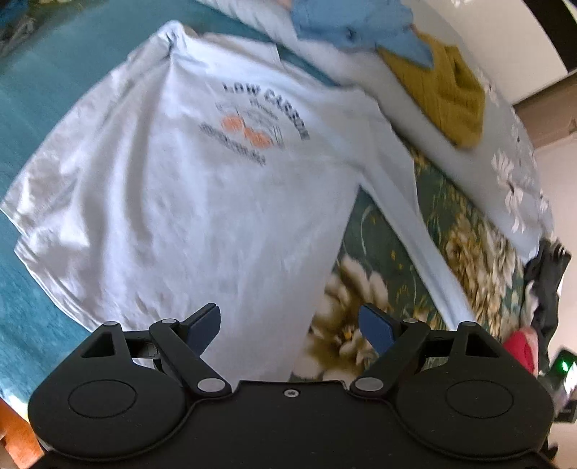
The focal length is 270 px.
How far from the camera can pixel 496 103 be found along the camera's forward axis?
829mm

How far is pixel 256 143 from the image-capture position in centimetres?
30.5

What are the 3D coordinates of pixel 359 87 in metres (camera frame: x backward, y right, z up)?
(-0.384, 0.114, 0.242)

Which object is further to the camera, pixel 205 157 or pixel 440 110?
pixel 440 110

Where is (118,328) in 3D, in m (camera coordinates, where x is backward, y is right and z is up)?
(-0.081, -0.063, -0.035)

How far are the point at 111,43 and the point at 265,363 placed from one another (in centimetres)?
47.6

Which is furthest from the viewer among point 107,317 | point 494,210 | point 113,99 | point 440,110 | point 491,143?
point 491,143

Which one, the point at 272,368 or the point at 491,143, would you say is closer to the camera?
the point at 272,368

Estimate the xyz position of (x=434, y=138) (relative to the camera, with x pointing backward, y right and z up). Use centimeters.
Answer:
(-41.8, 26.7, 17.8)

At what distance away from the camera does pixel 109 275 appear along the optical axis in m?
0.20

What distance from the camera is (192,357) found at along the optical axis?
0.07 meters

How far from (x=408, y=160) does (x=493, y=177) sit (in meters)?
0.32

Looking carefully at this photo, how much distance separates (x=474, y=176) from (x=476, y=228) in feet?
0.38

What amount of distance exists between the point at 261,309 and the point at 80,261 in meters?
0.18

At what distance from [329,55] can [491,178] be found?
17.57 inches

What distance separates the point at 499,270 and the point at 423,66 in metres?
0.50

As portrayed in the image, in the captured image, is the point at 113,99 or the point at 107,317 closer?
the point at 107,317

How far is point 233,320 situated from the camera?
0.822ft

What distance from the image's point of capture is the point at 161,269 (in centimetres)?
23.1

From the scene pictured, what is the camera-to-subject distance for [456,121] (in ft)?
1.38

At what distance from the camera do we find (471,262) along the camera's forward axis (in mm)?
447

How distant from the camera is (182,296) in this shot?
0.23m

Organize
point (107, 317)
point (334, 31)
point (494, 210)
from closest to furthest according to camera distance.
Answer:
point (107, 317) → point (334, 31) → point (494, 210)
